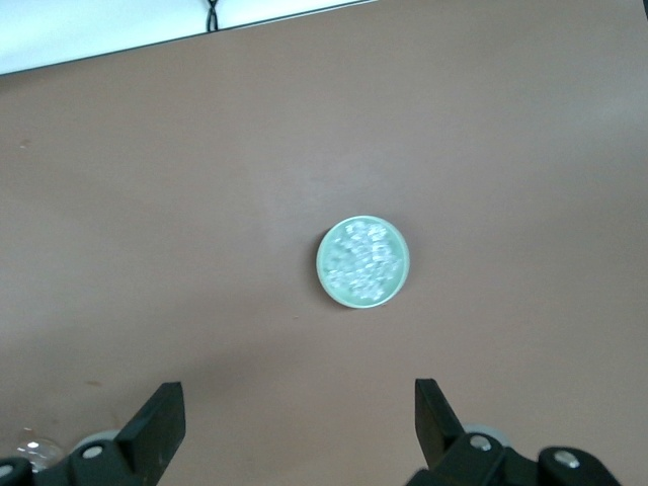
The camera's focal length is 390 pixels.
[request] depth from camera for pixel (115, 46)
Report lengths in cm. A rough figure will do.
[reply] Roughly 57 centimeters from the viewpoint.
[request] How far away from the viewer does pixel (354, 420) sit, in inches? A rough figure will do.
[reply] It's roughly 25 inches from the lens.
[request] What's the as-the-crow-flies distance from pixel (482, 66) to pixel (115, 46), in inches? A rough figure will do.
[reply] Around 23 inches, point to point.
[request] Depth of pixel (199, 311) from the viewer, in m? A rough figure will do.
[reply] Somewhere near 0.59 meters.
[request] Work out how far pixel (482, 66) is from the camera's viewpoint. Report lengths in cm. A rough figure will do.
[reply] Pixel (482, 66) sits about 65 centimeters away.
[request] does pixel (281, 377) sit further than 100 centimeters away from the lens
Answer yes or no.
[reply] No.
